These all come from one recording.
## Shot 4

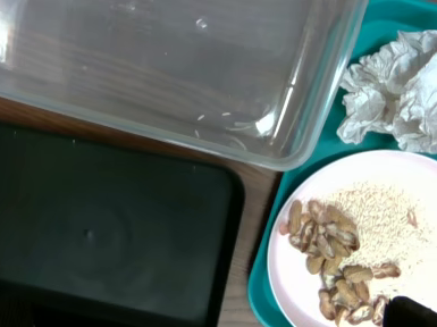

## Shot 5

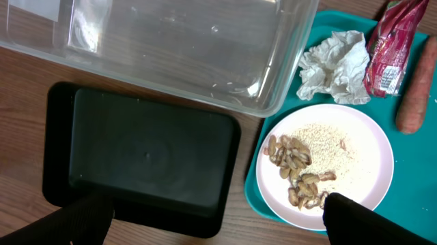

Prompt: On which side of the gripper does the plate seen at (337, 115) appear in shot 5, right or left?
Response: right

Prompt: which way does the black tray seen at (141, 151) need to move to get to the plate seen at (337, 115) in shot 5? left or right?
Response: right

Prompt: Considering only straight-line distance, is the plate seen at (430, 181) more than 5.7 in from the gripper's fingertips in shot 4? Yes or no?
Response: Yes

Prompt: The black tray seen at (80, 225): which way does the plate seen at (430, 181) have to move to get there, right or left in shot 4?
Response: left

